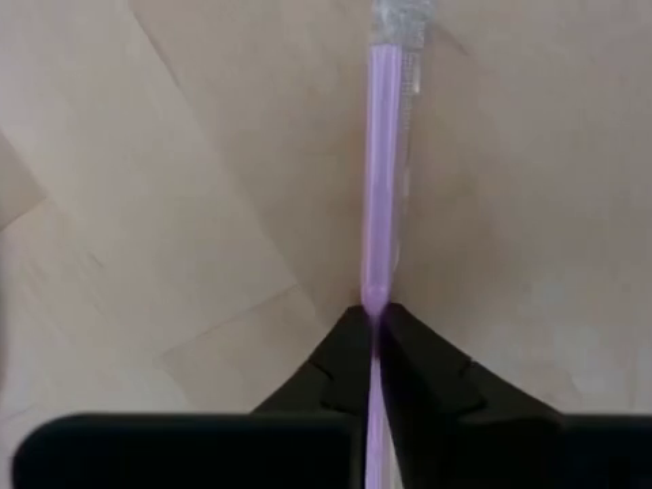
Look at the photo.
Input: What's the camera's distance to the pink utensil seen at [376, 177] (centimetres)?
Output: around 9.1 cm
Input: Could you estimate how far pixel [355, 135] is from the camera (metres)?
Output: around 0.089 m
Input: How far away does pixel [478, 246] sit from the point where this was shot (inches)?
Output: around 3.6 in
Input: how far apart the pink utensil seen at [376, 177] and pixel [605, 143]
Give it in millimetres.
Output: around 44 mm
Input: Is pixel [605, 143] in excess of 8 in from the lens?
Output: no
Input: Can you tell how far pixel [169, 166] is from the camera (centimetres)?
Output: around 9.7 cm
